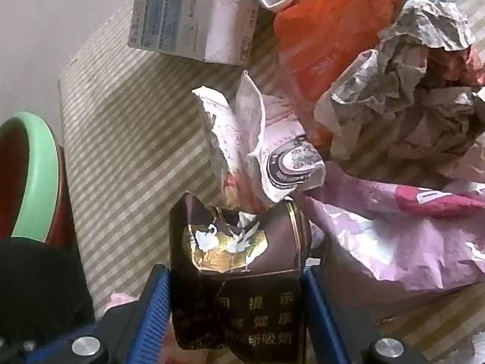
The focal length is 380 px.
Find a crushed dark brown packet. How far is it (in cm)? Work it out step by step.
Pixel: (236, 264)
Endpoints: (171, 283), (301, 288)
Span in pixels = √((301 − 171)² + (288 − 283)²) = 130 px
Actual span ≈ 4.0 cm
Distance = focal length × actual span / span in pixels = 380 × 4.0 / 130 = 11.7 cm
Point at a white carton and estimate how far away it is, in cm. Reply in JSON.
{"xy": [205, 19], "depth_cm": 20.9}
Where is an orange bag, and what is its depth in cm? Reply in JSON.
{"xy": [334, 22], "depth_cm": 17.5}
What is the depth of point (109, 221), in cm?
26.4
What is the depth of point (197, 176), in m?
0.236
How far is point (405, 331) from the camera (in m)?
0.139
